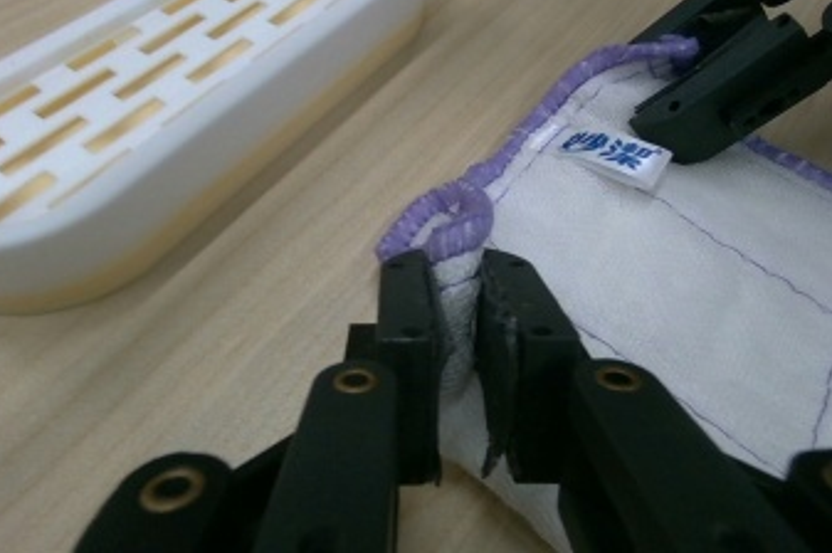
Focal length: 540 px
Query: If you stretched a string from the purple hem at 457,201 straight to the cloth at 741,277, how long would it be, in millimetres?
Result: ~63 mm
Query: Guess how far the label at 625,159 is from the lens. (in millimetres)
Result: ~123 mm
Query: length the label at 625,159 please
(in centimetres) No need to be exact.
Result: ~3 cm
